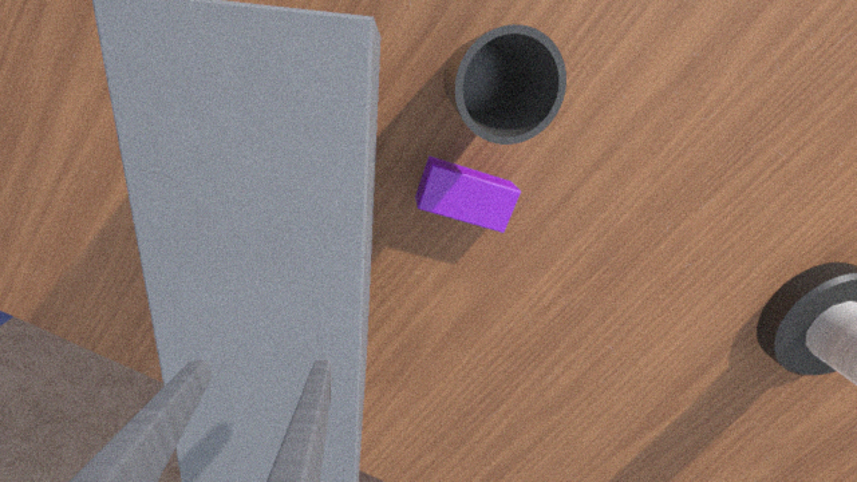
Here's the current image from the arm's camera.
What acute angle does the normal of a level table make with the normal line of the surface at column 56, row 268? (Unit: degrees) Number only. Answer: 0
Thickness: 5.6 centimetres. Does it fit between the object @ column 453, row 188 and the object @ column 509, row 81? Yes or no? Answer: no
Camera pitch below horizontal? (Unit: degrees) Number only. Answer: 66
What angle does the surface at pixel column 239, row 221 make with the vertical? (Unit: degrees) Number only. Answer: 90
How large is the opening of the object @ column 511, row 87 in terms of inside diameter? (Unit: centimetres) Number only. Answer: 4.1
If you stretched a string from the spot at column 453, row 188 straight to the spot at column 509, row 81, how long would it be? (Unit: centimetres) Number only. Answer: 6.7
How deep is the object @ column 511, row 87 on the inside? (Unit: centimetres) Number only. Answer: 6.4
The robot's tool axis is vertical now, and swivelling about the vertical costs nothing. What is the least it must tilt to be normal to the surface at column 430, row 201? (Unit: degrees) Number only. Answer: 1
